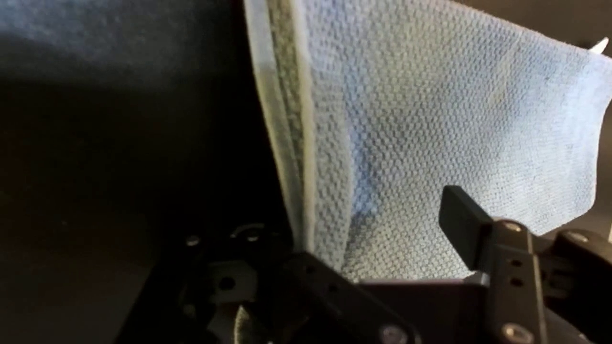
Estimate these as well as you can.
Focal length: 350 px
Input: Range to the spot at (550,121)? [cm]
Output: About 28 centimetres.
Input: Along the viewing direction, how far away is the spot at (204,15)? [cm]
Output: About 11 centimetres.
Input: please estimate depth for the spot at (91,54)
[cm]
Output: About 10 centimetres.
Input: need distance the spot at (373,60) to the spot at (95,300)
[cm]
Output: About 13 centimetres.
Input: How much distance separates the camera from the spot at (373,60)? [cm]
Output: About 14 centimetres.
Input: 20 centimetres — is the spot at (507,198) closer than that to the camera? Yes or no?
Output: No.
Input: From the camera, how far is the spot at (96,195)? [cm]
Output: About 11 centimetres.
